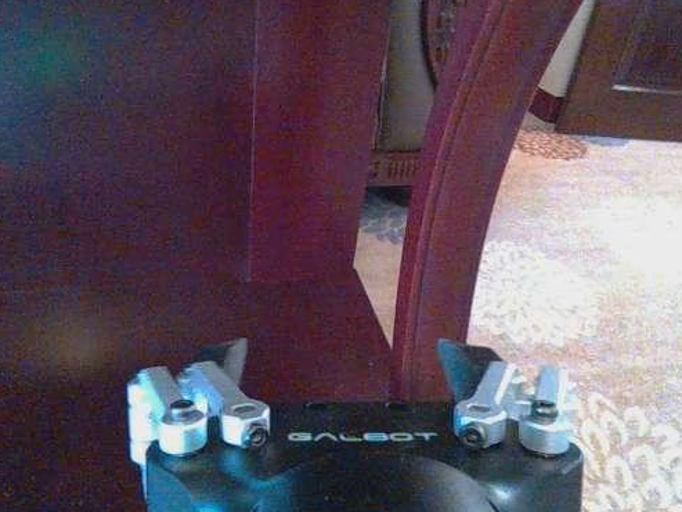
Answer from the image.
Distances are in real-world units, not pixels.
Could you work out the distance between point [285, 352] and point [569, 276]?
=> around 67.8 cm
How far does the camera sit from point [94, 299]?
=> around 79.3 cm
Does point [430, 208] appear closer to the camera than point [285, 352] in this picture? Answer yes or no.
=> yes
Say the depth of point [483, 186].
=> around 46.1 cm
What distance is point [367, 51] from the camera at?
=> around 74.3 cm
